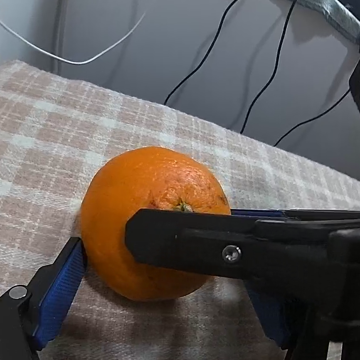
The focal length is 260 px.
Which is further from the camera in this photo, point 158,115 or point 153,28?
point 153,28

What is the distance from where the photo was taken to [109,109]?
19.4 cm

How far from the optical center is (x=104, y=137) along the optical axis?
0.17 meters

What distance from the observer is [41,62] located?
0.31 metres

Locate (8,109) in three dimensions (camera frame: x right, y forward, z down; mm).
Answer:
(-125, 152, -52)

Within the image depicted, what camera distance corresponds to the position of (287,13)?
11.72 inches

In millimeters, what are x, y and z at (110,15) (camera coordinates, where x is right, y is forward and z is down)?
(-95, 301, -235)

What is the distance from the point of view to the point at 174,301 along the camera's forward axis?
0.13 meters

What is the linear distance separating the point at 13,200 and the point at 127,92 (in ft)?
1.07

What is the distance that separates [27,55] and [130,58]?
0.16 metres

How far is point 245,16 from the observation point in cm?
30.8

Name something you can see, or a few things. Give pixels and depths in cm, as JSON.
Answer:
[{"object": "orange", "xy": [118, 196], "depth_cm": 9.7}]

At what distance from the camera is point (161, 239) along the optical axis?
0.262 feet

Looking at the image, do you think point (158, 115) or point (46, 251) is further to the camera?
point (158, 115)

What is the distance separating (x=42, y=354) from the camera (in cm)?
8.3

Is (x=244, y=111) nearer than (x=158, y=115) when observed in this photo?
No

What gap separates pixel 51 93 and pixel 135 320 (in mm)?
174

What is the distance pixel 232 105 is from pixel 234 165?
0.845ft
